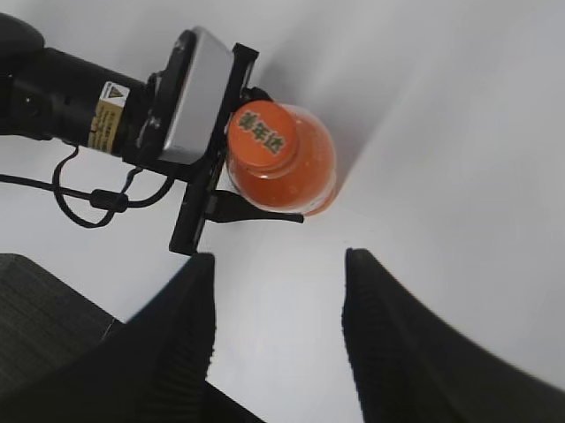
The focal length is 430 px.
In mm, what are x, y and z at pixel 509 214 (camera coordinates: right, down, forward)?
(202, 2, 389)

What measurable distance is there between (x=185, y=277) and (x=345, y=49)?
36.7 centimetres

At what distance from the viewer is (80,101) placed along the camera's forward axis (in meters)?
0.270

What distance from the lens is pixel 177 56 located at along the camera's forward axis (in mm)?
232

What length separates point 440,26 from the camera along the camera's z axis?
1.316 feet

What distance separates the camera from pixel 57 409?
0.191ft

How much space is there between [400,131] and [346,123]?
0.051m

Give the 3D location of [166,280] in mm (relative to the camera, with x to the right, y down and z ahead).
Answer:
(-114, 67, 430)

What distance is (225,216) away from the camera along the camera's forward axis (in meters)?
0.310

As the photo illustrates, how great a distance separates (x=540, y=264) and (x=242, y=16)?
36.3 centimetres

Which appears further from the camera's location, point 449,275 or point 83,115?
point 449,275

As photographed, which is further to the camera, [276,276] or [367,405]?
[276,276]

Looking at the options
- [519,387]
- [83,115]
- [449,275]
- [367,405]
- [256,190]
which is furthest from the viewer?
[449,275]

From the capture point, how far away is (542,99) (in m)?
0.387

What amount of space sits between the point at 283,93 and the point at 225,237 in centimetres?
15.3

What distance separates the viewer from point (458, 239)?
1.295 ft

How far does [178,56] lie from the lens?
0.232 metres

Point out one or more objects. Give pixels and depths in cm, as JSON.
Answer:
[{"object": "cap", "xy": [260, 133], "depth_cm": 17.9}]
